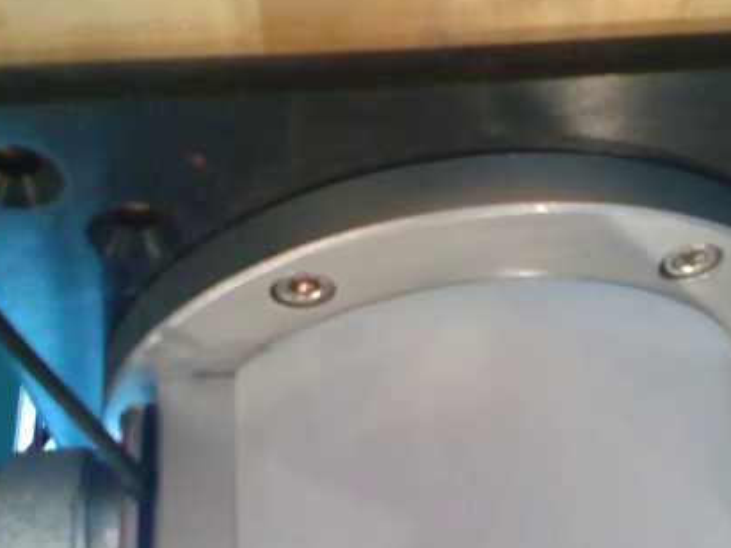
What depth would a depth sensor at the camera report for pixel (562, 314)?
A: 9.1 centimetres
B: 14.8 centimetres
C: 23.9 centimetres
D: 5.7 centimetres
B
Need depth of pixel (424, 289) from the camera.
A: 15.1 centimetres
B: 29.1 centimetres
A
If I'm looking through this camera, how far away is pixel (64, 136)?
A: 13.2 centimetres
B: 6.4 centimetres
A
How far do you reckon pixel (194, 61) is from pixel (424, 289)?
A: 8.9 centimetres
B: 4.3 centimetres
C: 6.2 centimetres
B
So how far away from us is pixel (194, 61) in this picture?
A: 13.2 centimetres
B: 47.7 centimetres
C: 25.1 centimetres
A
